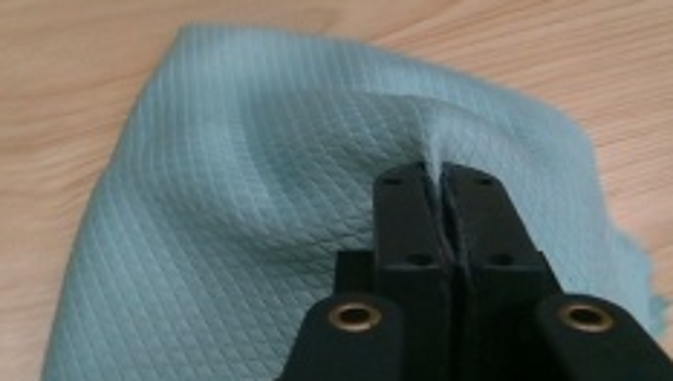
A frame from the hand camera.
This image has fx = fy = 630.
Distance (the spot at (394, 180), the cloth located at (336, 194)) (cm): 3
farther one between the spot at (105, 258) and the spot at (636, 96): spot at (636, 96)
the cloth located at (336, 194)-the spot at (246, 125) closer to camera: cloth located at (336, 194)
